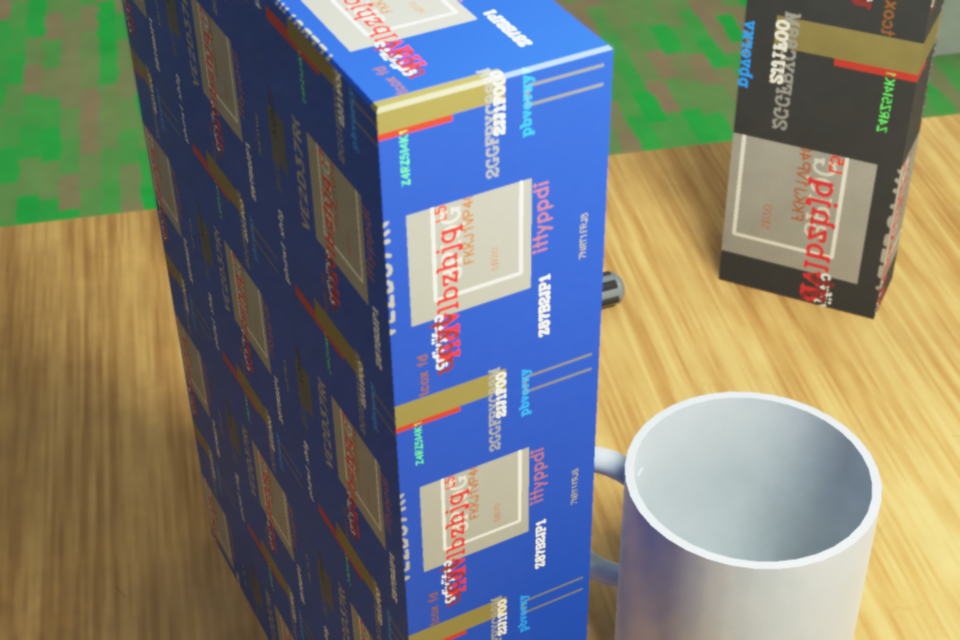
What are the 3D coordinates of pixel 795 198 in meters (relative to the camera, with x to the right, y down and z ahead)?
(0.154, -0.059, 0.765)

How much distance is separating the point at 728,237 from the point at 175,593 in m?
0.330

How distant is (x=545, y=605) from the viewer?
45.7 cm

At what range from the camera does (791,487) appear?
0.610m

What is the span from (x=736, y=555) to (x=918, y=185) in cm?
32.7

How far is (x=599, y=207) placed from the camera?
0.378 meters

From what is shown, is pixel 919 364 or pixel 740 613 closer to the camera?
pixel 740 613

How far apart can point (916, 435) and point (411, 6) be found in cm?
43.1

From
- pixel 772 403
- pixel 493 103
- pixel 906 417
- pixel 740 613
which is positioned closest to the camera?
pixel 493 103

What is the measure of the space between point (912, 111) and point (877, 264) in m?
0.085

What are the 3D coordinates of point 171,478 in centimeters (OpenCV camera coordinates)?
(-13.8, 7.1, 70.3)

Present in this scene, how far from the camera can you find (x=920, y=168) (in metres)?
0.896

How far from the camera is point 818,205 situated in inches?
29.99

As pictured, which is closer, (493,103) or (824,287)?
(493,103)

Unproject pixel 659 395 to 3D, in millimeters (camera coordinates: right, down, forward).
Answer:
(85, 36, 744)

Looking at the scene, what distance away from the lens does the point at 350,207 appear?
1.205 ft

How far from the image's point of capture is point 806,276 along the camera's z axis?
78.9 centimetres

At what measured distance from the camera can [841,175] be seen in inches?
29.40

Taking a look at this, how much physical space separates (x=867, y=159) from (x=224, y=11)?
1.336 ft

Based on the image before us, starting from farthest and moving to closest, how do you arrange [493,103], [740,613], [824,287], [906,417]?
[824,287] → [906,417] → [740,613] → [493,103]

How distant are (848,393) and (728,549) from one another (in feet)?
0.454

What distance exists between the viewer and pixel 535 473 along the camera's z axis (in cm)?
42.2

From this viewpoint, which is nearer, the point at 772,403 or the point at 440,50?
the point at 440,50
